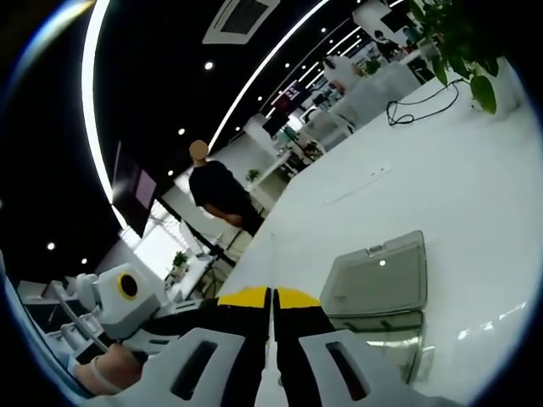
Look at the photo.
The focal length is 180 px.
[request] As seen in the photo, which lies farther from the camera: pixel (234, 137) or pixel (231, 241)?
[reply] pixel (234, 137)
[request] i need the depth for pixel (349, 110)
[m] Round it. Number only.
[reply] 1.5
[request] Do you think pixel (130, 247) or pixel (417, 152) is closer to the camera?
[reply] pixel (417, 152)
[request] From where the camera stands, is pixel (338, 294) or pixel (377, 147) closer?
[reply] pixel (338, 294)
